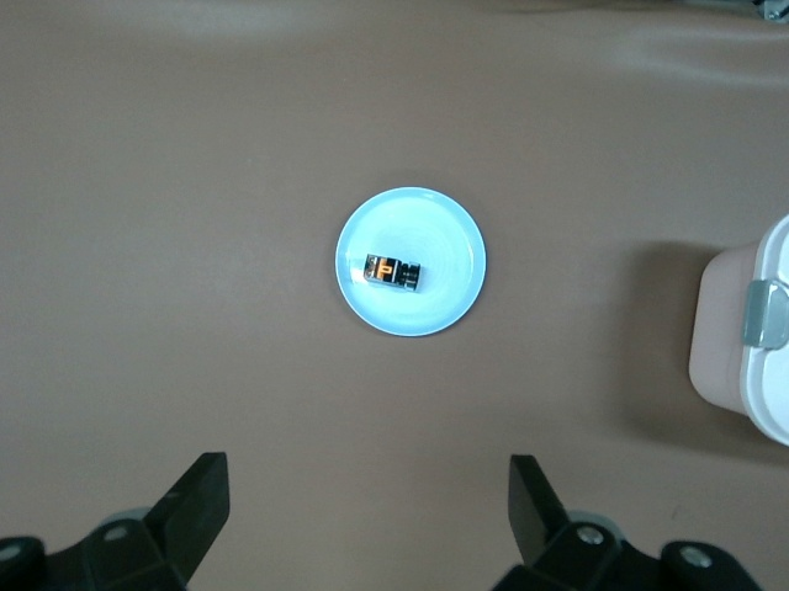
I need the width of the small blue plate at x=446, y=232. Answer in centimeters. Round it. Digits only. 19
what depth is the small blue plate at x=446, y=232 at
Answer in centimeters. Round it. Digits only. 60
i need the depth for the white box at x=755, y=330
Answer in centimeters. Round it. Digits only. 45
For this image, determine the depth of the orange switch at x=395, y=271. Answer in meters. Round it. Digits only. 0.57
